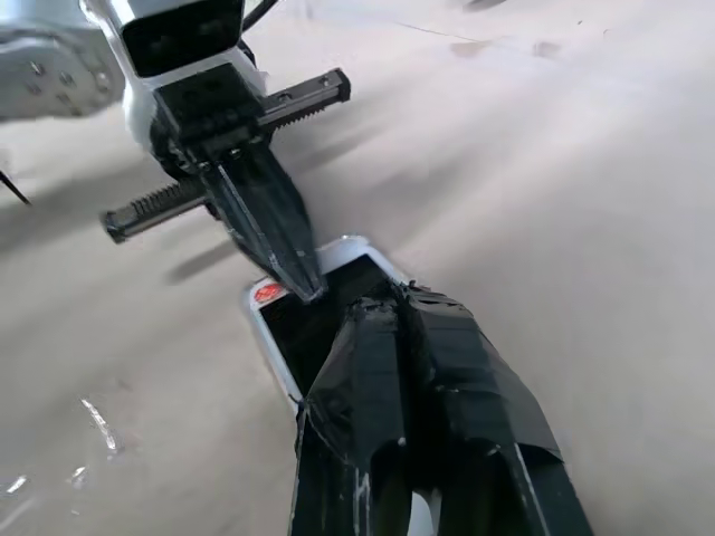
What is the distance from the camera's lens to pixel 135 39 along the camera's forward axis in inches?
5.72

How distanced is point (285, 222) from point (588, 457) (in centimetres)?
12.3

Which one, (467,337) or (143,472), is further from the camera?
(143,472)

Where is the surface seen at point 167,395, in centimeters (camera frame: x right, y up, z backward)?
(-6.7, -4.7, -15.9)

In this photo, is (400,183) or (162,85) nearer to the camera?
(162,85)

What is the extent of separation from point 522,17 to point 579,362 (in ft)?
1.00

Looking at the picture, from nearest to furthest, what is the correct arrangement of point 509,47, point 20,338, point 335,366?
point 335,366
point 20,338
point 509,47

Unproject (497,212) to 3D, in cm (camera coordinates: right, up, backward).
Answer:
(6.3, 2.4, -19.1)

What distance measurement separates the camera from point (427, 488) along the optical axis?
0.209 feet

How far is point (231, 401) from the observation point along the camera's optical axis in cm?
15.2

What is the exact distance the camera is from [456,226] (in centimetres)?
19.1

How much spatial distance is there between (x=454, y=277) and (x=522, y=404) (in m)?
0.11

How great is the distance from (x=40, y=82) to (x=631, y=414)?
272mm

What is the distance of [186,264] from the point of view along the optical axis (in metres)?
0.20

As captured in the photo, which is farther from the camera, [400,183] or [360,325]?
[400,183]

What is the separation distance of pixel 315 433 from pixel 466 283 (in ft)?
0.39

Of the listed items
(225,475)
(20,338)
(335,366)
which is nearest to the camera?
(335,366)

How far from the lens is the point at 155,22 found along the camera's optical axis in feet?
0.47

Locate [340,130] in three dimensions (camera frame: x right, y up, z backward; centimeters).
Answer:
(-0.7, 8.2, -26.2)

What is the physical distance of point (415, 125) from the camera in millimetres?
252

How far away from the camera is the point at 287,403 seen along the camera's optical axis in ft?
0.48

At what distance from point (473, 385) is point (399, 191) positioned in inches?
6.38

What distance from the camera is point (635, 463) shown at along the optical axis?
0.367 feet
